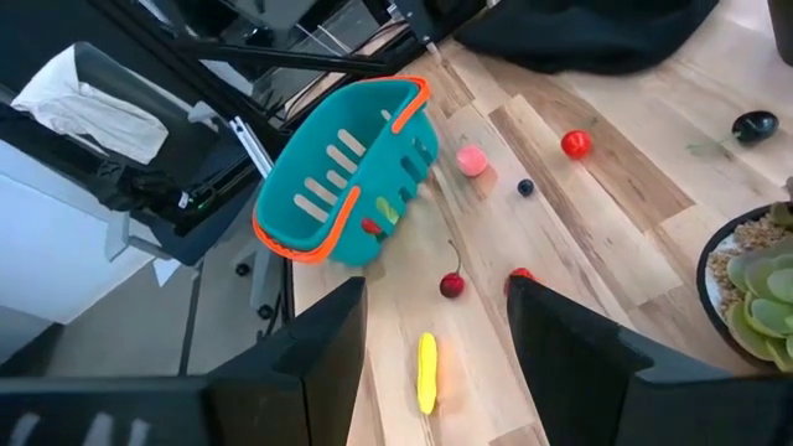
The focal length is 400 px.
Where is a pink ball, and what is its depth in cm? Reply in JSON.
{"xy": [472, 159], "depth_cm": 42.8}
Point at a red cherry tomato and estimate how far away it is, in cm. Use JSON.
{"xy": [576, 143], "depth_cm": 36.9}
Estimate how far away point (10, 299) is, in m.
2.934
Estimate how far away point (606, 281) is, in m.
0.309
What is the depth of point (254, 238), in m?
2.287
